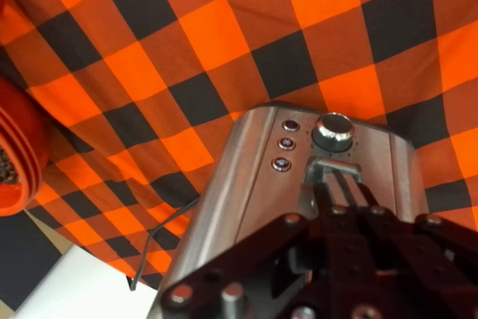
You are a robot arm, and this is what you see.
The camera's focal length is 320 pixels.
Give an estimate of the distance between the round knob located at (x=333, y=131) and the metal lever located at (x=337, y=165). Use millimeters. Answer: Around 31 mm.
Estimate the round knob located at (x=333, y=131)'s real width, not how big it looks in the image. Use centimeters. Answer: Around 2.6 cm.
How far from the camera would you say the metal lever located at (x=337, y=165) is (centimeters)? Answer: Around 18.5 cm.
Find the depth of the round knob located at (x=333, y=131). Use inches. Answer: Around 8.2 in.
